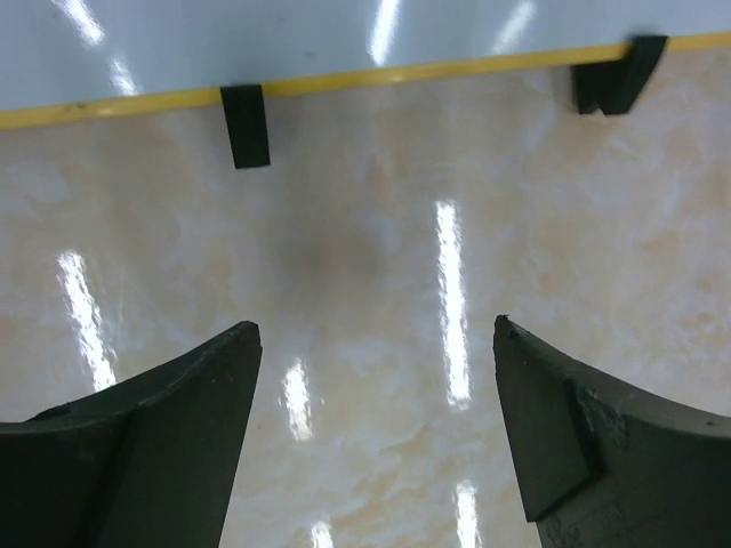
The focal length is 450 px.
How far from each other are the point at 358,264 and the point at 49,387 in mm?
135

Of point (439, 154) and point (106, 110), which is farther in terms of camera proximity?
point (439, 154)

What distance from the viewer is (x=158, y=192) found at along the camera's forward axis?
0.565 ft

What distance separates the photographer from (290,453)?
206 mm

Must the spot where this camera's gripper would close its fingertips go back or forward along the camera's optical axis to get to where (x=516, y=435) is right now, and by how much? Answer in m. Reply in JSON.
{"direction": "back", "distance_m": 0.029}

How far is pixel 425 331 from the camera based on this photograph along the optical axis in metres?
0.208

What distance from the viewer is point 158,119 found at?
0.167 metres

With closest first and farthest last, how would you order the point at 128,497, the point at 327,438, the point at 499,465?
the point at 128,497 → the point at 327,438 → the point at 499,465

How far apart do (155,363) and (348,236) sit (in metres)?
0.097

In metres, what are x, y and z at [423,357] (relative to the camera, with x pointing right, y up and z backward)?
(0.024, -0.039, -0.210)

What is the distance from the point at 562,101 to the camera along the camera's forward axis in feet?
0.651

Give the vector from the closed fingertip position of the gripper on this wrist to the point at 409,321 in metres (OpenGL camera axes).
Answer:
(0.016, -0.002, -0.056)

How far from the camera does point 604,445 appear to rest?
0.074m

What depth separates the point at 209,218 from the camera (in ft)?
0.584

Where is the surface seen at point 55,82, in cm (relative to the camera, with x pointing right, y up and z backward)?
(-11.3, 6.9, -15.7)

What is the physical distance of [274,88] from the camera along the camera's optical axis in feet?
0.511

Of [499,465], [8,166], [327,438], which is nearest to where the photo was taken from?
[8,166]

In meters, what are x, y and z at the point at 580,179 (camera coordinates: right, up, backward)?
(0.098, 0.045, -0.208)

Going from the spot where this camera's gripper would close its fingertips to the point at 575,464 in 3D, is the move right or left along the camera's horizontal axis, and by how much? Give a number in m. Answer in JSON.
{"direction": "right", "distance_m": 0.038}

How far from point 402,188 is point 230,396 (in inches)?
4.43

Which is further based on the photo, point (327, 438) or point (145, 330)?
point (327, 438)

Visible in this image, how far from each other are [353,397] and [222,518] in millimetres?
98

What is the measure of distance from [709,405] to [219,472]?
0.275 meters

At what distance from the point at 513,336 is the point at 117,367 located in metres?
0.157

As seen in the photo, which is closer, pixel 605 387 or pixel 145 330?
pixel 605 387

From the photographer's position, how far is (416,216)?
19.6 centimetres

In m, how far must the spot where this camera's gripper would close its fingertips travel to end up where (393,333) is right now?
0.057
